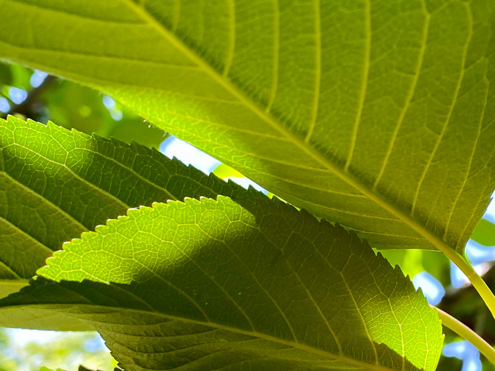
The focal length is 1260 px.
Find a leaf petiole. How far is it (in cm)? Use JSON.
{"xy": [486, 351], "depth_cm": 21.5}
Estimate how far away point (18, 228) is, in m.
0.187
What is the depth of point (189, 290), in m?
0.182
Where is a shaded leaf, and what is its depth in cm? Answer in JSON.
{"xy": [242, 299], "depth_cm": 18.6}
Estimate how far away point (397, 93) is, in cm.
16.7
